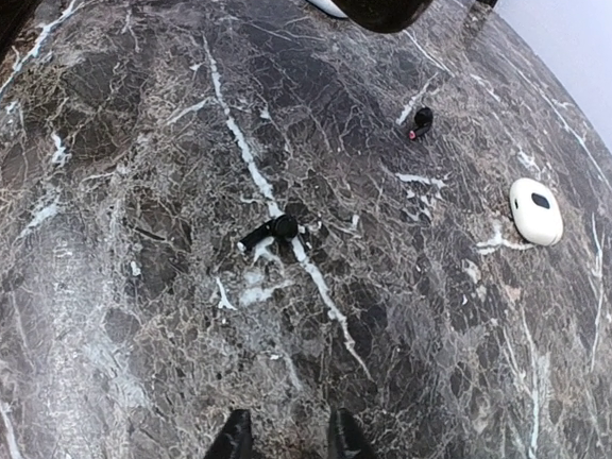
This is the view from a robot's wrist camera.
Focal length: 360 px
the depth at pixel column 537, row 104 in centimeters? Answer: 36.7 centimeters
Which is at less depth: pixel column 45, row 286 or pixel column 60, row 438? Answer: Pixel column 60, row 438
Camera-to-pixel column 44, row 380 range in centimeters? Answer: 12.4 centimeters
